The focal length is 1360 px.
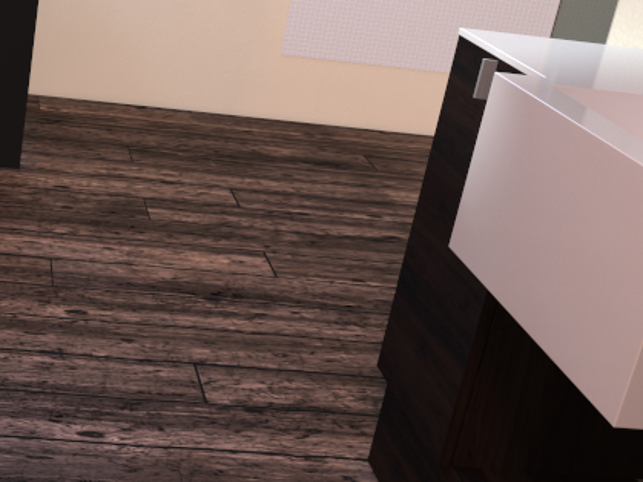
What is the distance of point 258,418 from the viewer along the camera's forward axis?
2.78 m

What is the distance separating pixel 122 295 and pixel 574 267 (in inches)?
72.4

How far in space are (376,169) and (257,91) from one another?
0.75 meters

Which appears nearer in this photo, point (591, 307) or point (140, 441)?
point (591, 307)

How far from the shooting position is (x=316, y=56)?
18.0 feet

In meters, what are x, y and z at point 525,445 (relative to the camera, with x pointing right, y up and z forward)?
(0.33, -0.34, 2.26)

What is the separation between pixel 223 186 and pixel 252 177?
0.63 ft

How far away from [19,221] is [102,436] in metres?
1.31

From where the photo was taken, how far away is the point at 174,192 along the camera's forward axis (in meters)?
4.27

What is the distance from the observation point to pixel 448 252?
2306mm

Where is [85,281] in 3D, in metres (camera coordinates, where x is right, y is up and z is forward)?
(-0.59, -0.10, 3.37)

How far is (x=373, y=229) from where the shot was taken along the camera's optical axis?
13.9ft

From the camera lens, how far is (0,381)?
2.72 m

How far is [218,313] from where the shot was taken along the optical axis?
3310mm

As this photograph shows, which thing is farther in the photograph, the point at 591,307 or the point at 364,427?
the point at 364,427

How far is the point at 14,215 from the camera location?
378 centimetres

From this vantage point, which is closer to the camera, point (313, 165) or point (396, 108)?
point (313, 165)

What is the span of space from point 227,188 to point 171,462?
1992mm

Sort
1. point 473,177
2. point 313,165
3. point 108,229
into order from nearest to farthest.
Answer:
point 473,177
point 108,229
point 313,165

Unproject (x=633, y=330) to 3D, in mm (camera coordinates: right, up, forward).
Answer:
(332, -98, 1503)

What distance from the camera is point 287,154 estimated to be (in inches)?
197

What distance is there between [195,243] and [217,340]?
0.71 meters

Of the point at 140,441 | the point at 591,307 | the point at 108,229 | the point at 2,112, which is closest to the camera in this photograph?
the point at 591,307
